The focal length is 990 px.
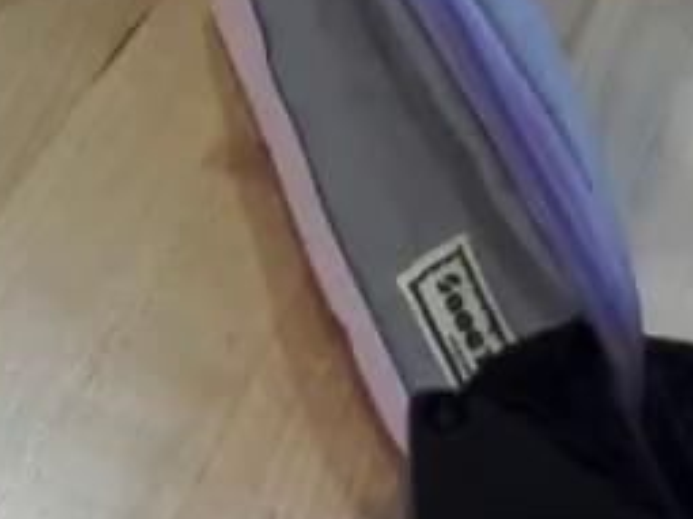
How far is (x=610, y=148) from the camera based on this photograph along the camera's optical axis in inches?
12.58

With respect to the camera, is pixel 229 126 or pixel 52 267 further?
pixel 229 126

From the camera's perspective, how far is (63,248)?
0.977 feet

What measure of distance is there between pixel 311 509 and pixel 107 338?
77 millimetres

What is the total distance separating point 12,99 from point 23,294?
6.9 cm

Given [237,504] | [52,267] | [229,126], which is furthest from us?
[229,126]

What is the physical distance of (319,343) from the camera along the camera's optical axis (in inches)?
11.28

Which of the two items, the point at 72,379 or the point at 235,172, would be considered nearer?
the point at 72,379

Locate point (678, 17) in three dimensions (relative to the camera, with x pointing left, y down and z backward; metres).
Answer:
(-0.116, -0.084, -0.344)

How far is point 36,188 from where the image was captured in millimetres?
307

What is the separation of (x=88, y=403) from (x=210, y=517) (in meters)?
0.05

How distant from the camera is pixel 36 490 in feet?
0.87

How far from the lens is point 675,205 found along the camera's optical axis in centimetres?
31.1

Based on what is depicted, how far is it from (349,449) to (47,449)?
0.269 feet

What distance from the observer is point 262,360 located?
28.4cm

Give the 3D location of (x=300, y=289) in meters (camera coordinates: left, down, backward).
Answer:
(0.013, 0.009, -0.294)

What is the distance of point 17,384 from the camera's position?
0.28 m
